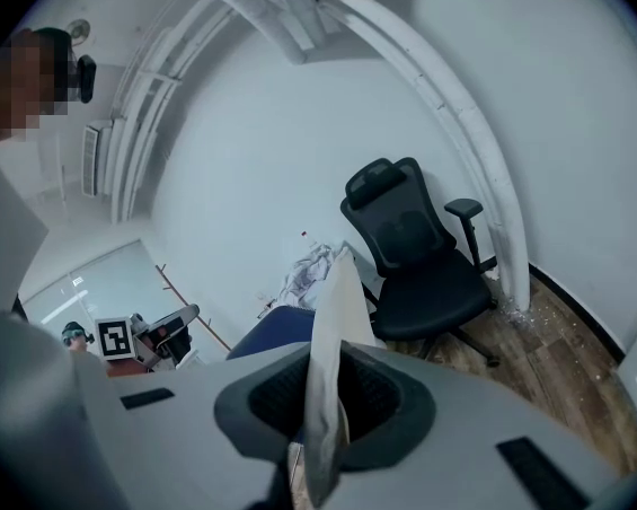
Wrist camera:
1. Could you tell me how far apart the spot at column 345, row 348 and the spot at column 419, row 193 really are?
approx. 946 mm
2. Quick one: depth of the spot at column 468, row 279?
approx. 529 mm
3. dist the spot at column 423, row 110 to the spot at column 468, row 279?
approx. 976 mm
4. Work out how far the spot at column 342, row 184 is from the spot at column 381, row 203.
approx. 295 mm
